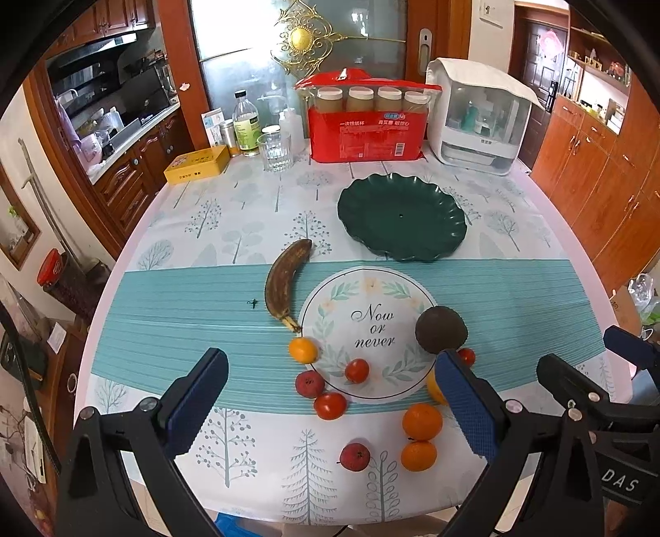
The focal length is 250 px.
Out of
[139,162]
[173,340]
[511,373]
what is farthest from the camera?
[139,162]

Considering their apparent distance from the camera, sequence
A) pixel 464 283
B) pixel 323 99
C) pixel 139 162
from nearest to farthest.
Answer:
pixel 464 283, pixel 323 99, pixel 139 162

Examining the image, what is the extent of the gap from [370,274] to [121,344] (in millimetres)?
442

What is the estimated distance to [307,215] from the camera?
467 mm

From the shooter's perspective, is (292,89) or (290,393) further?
(292,89)

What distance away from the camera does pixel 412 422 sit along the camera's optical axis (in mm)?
229

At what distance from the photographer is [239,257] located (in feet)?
1.359

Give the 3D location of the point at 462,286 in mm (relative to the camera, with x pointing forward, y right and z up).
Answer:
(360, 211, -11)

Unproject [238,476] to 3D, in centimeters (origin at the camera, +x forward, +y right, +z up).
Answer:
(22.0, -10.7, -23.2)

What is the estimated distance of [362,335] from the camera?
0.325 m

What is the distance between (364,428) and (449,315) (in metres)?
0.169

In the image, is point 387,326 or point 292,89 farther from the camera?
point 292,89

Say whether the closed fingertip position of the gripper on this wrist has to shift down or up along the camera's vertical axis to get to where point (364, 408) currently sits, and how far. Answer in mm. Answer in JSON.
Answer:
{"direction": "down", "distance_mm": 116}

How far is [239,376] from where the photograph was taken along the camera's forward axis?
297 millimetres

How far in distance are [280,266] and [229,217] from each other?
0.696 ft

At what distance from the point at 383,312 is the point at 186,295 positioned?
31.3 cm

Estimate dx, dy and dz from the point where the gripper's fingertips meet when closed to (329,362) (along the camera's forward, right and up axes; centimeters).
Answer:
(17.5, 0.2, -6.9)

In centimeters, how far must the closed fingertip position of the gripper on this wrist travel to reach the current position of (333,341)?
19.7

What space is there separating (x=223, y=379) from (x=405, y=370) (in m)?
0.249

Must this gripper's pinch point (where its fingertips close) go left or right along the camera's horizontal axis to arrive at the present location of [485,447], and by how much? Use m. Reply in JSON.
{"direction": "right", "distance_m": 0.052}

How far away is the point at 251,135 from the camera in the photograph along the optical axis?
0.586m

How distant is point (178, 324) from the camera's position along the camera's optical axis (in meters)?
0.341

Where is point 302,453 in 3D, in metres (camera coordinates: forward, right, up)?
(0.240, -0.030, -0.198)

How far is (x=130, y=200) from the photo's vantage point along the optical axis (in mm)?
1145

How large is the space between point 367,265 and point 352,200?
14.1cm

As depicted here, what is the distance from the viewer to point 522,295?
0.343 meters

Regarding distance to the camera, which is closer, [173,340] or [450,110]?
[173,340]
